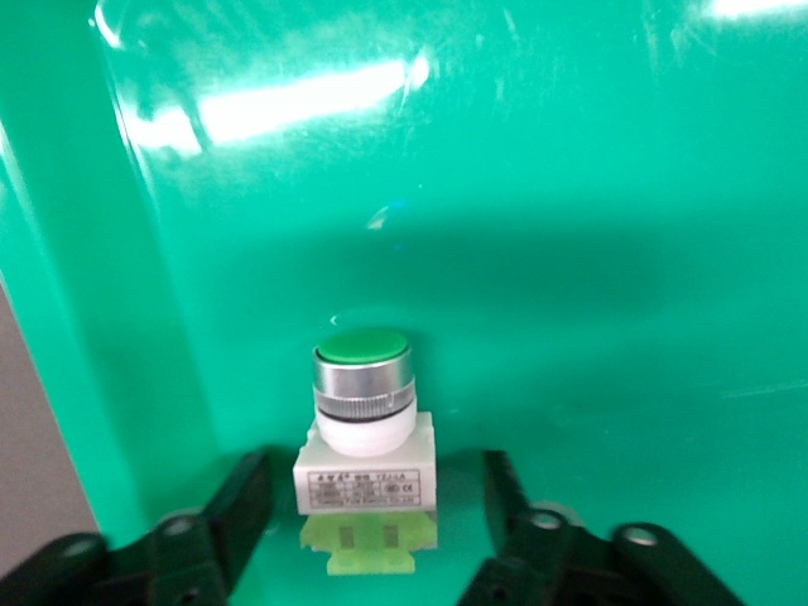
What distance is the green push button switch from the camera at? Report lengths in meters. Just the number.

0.14

